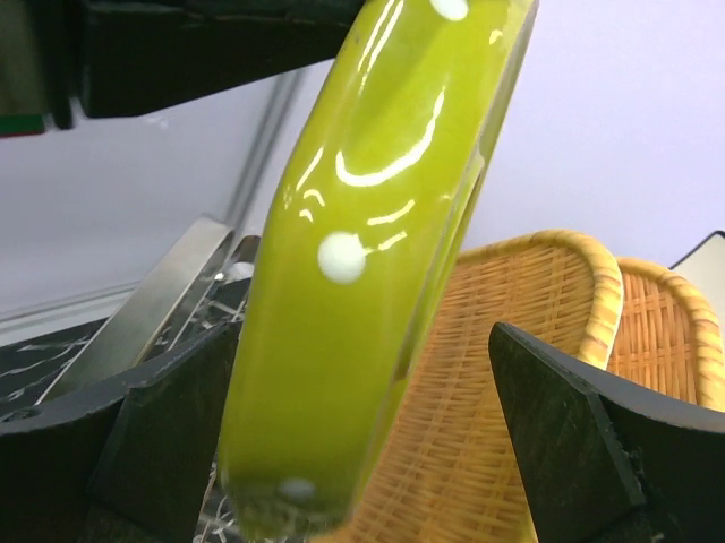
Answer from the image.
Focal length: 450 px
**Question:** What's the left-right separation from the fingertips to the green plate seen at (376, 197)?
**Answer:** Right: 0.3 cm

